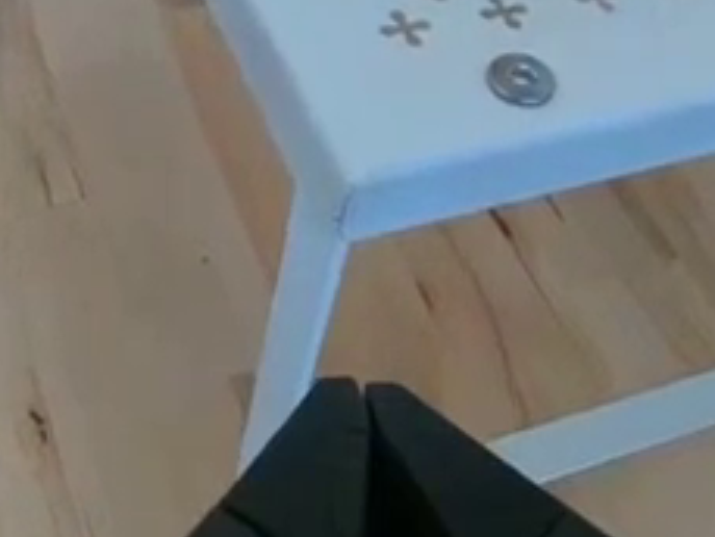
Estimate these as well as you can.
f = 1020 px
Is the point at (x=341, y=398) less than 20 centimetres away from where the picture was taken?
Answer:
yes
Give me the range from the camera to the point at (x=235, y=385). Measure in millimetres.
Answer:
It's roughly 278 millimetres from the lens.
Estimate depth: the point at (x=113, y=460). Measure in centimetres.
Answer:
Its depth is about 25.9 centimetres.
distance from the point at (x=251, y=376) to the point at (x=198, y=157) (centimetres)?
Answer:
My estimate is 8.0 centimetres.
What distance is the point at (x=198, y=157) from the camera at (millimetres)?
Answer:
323 millimetres.
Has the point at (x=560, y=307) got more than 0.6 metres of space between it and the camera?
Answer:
no
